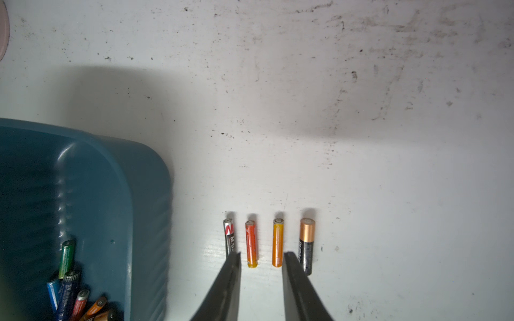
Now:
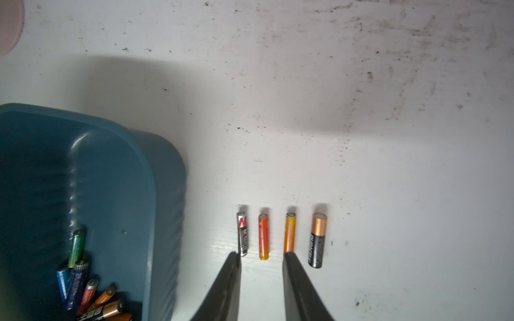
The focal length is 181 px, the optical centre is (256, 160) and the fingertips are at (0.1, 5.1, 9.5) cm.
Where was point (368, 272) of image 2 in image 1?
[360, 278]
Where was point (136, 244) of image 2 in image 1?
[122, 253]
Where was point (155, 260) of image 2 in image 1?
[136, 268]
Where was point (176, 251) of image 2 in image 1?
[163, 260]
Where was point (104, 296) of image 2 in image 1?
[94, 307]
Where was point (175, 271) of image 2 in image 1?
[164, 280]
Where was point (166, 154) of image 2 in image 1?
[146, 163]
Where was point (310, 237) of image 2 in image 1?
[299, 243]
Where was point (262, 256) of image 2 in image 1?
[250, 264]
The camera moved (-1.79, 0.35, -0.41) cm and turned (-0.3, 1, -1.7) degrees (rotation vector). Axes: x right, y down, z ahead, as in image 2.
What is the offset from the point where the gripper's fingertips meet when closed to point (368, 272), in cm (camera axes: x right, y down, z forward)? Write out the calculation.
Same point in image 1: (360, 278)
Lens distortion: small
Corrected for the turn = (360, 278) rotated by (0.3, -1, 1.7) degrees = (352, 278)
Shift in x = 352 - 368 = -16 px
Pixels from centre = 352 - 256 = 96 px
Depth = (focal length * move right - pixels from centre * move ahead) / shift = (181 * (-1.79) - 96 * (-0.41)) / (-16) = (-323.99 - (-39.36)) / (-16) = -284.63 / (-16) = 17.8 cm
Right of the camera: about 11.0 cm
Down from the camera: about 10.4 cm
From the fingertips = (right, down, depth) - fingertips = (11.0, 10.4, 17.8) - (0.1, 5.1, 9.5) = (10.9, 5.3, 8.3) cm
Between the fingers? no
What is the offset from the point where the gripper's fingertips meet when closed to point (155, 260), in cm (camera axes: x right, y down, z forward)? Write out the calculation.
Same point in image 1: (136, 268)
Lens distortion: small
Corrected for the turn = (136, 268) rotated by (0.3, -1, 1.7) degrees = (129, 264)
Shift in x = 129 - 155 = -26 px
Pixels from centre = 129 - 256 = -127 px
Depth = (focal length * move right - pixels from centre * move ahead) / shift = (181 * (-1.79) - (-127) * (-0.41)) / (-26) = (-323.99 - 52.07) / (-26) = -376.06 / (-26) = 14.5 cm
Right of the camera: about -8.1 cm
Down from the camera: about 7.6 cm
From the fingertips = (right, down, depth) - fingertips = (-8.1, 7.6, 14.5) - (0.1, 5.1, 9.5) = (-8.2, 2.5, 5.0) cm
Between the fingers? no
